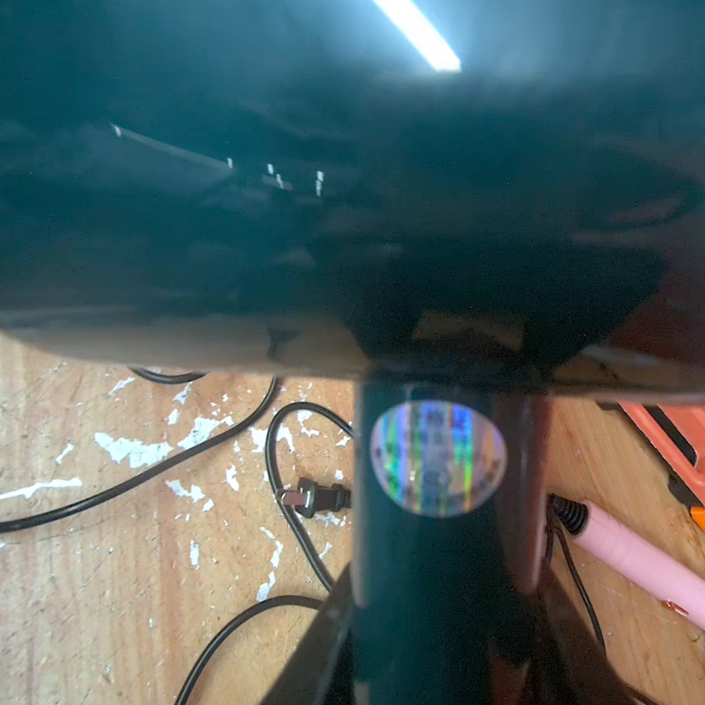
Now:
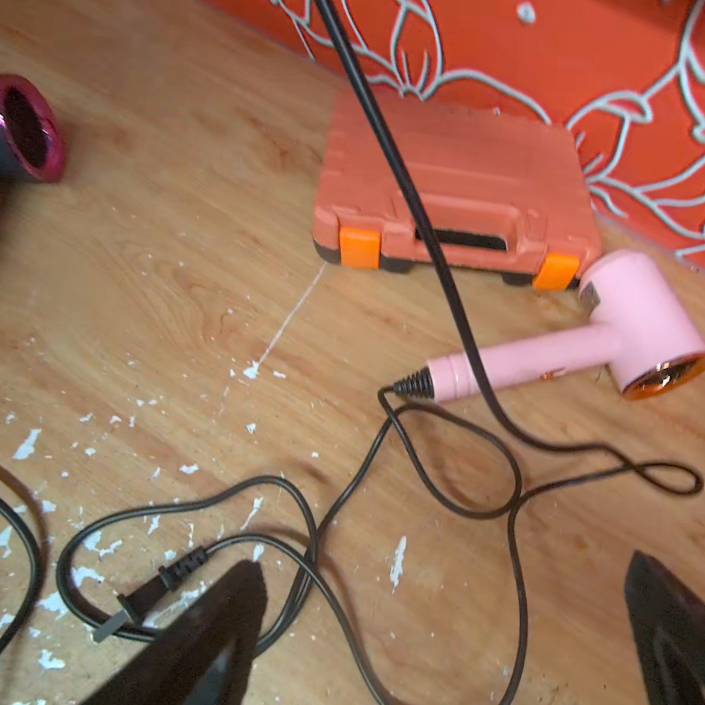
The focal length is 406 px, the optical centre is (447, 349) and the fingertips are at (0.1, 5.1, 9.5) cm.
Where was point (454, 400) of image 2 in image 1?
[586, 552]
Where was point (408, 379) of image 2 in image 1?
[568, 503]
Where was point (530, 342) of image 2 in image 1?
[672, 564]
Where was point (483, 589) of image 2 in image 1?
out of view
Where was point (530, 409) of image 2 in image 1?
[629, 613]
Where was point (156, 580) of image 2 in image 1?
[330, 492]
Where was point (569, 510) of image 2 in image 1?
out of view
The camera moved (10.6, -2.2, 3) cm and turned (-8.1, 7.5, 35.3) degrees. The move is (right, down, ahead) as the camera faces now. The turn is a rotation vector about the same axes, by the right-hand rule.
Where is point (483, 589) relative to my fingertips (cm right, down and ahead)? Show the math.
Match in image 1: out of view, so can't triangulate
Depth ~ 27.7 cm
Right of the camera ~ 2.4 cm
Down from the camera ~ 15.3 cm
From the fingertips = (right, down, depth) - fingertips = (2.4, 15.3, 27.7) - (0.1, 5.1, 9.5) = (2.3, 10.2, 18.2) cm
Between the fingers? no
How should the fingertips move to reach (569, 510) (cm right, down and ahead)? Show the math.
Match in image 1: out of view, so can't triangulate
Depth ~ 31.4 cm
Right of the camera ~ 9.5 cm
Down from the camera ~ 11.6 cm
From the fingertips = (right, down, depth) - fingertips = (9.5, 11.6, 31.4) - (0.1, 5.1, 9.5) = (9.4, 6.5, 21.9) cm
Between the fingers? no
